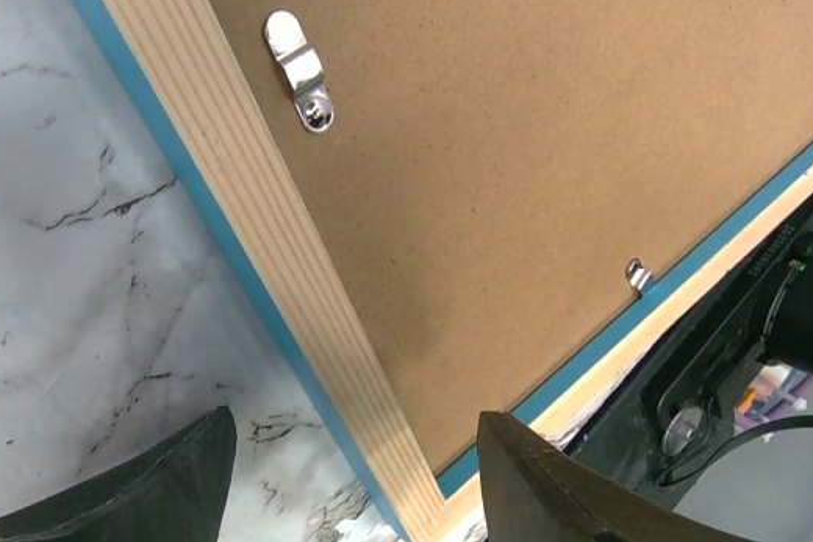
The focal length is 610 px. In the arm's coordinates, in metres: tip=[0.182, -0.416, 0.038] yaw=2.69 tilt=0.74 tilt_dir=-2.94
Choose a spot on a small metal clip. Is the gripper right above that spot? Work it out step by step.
Small metal clip: at (290, 46)
Going straight down, the gripper lands at: (355, 424)
Offset right in the picture: about -0.008 m
Offset up in the picture: about 0.083 m
Picture right, in the arm's axes = (cos(yaw), sin(yaw)) = (cos(2.69), sin(2.69)) = (-0.900, 0.436)
Picture up, in the arm's axes = (-sin(yaw), cos(yaw)) = (-0.436, -0.900)
Move = offset right * picture right + offset up * picture up = -0.008 * (-0.900, 0.436) + 0.083 * (-0.436, -0.900) = (-0.029, -0.078) m
Goal = tip + move = (0.182, -0.416) + (-0.029, -0.078) = (0.153, -0.494) m
Distance to move = sqrt((-0.029)^2 + (-0.078)^2) = 0.083 m
Lined up (within 0.02 m)? 0.083 >= 0.02, so no
